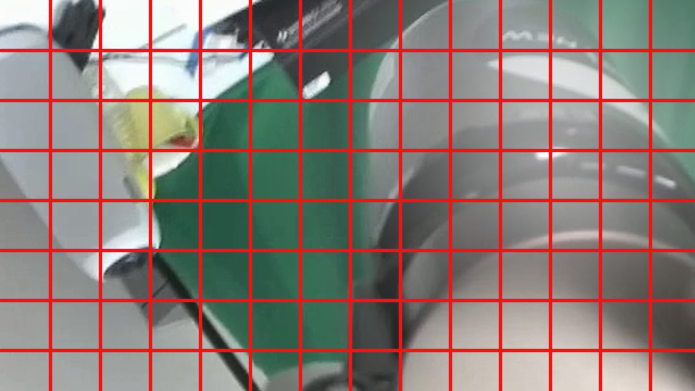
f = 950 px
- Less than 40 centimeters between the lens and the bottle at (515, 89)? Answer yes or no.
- Yes
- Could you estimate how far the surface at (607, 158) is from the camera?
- 15.4 centimeters
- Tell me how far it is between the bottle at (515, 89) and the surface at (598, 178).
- 2.9 centimeters
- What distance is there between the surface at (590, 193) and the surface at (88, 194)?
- 85.4 centimeters
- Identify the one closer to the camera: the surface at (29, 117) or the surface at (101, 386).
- The surface at (29, 117)
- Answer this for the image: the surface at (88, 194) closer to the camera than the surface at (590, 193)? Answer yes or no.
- No
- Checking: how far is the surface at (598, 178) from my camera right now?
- 15.1 centimeters
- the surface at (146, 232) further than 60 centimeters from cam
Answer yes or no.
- Yes
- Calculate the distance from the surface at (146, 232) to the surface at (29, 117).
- 16.5 centimeters
